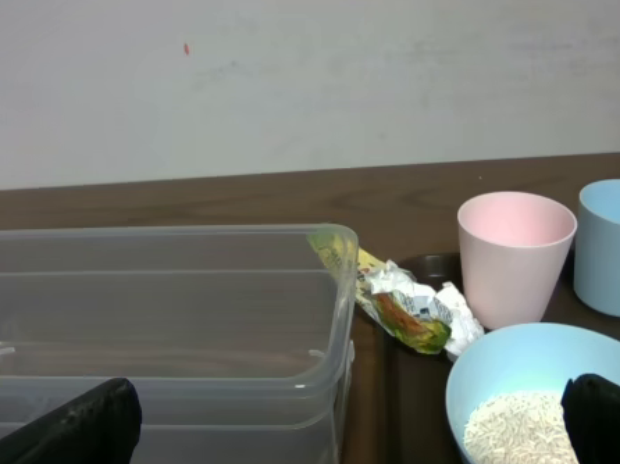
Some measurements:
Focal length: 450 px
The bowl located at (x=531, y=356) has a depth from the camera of 27cm.
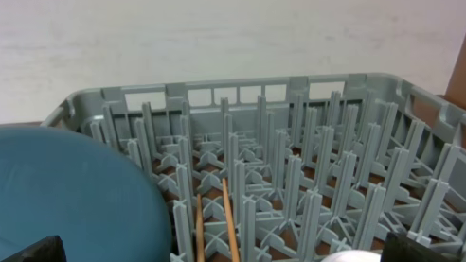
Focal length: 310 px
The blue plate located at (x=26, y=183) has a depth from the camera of 20cm.
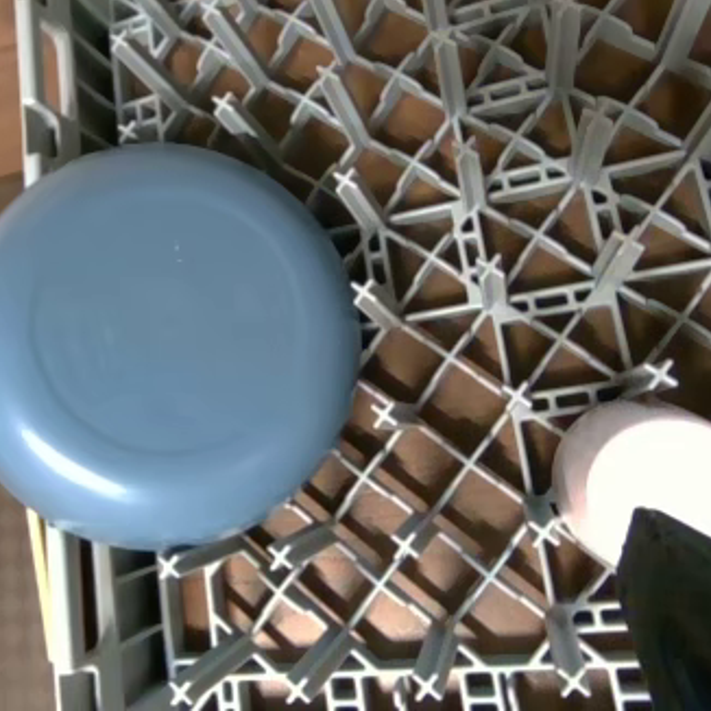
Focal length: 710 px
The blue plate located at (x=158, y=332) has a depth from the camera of 31cm.
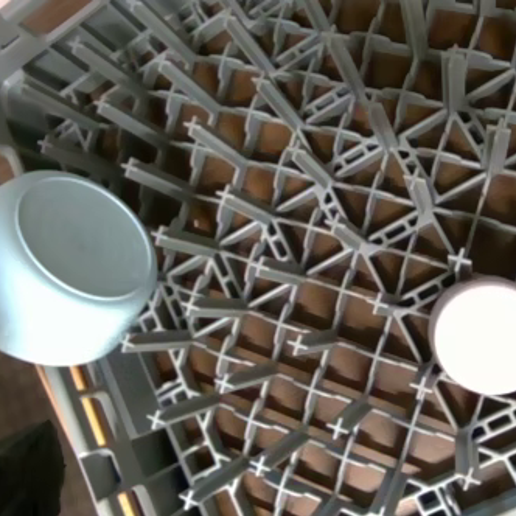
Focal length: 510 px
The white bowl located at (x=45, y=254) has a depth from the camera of 26cm.
